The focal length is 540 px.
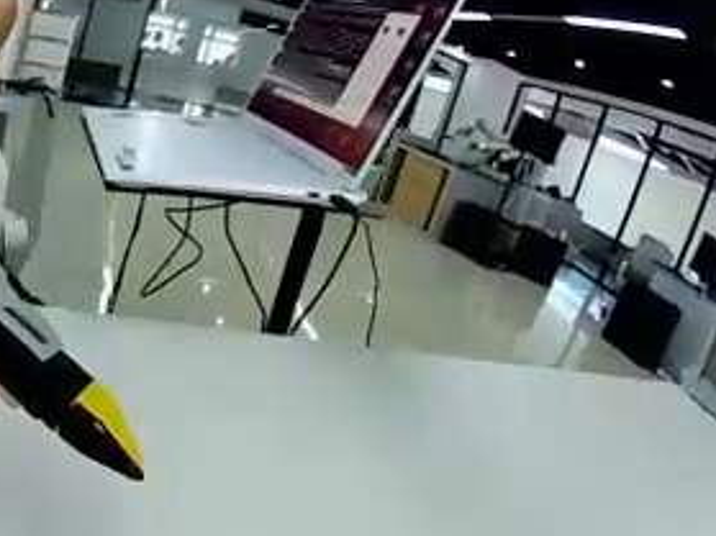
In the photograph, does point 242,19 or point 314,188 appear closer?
point 314,188

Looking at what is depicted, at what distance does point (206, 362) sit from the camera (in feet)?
1.596

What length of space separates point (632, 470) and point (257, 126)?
701 millimetres

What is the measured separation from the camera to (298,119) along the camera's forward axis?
0.696 m

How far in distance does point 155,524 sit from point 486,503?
0.931 feet

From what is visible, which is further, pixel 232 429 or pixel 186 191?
pixel 186 191

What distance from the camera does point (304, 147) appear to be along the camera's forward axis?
66.0 cm

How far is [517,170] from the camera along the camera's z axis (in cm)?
518.9

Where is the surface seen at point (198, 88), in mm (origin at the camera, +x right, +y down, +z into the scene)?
(-1493, -1834, 5073)

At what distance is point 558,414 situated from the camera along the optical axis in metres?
0.665

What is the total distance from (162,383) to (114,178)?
0.610ft

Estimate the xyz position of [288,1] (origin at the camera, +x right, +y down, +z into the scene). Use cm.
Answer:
(-58.8, -281.8, 520.5)

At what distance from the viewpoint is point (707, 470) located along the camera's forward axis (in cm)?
71.8

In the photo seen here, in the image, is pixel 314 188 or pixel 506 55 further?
pixel 506 55

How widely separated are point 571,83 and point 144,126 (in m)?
6.038

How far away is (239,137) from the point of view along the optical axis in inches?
27.67

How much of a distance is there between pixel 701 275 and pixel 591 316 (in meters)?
1.156

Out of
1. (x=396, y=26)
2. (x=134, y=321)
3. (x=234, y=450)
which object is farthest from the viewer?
(x=396, y=26)

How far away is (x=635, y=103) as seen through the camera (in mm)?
5287

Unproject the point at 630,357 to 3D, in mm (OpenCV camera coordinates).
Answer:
(2330, 647, 4164)

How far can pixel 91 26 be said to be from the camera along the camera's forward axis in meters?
4.643

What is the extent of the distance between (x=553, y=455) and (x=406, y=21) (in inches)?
19.99

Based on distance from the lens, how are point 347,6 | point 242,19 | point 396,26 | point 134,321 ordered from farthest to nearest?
1. point 242,19
2. point 347,6
3. point 396,26
4. point 134,321
